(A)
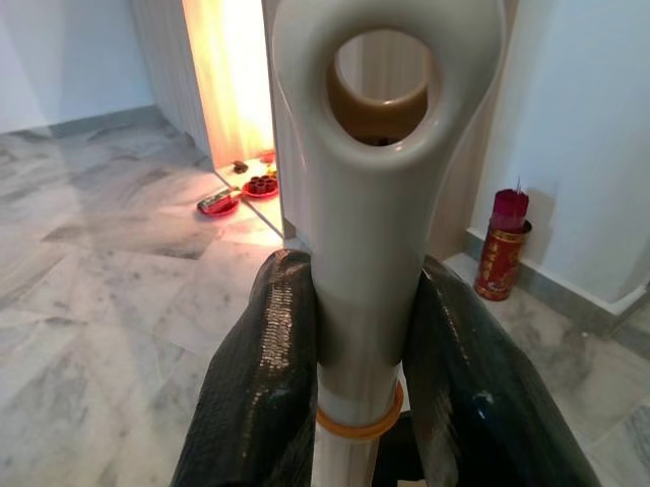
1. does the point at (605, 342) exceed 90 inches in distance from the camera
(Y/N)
N.
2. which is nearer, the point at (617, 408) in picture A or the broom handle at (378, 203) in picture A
The broom handle at (378, 203) in picture A.
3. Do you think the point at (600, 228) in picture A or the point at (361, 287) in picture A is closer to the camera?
The point at (361, 287) in picture A.
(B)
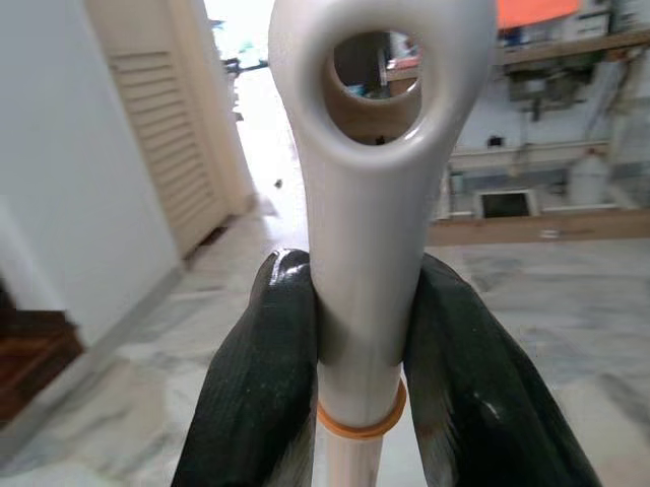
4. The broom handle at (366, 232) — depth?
About 2.6 inches.
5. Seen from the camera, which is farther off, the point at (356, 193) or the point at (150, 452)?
The point at (150, 452).
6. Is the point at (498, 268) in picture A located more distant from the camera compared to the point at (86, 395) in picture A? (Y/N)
Y.
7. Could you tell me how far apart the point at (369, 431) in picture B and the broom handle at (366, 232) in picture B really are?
About 2.6 inches.
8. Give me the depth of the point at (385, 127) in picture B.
About 2.6 inches.
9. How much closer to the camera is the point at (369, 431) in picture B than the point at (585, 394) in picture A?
31.5 inches.
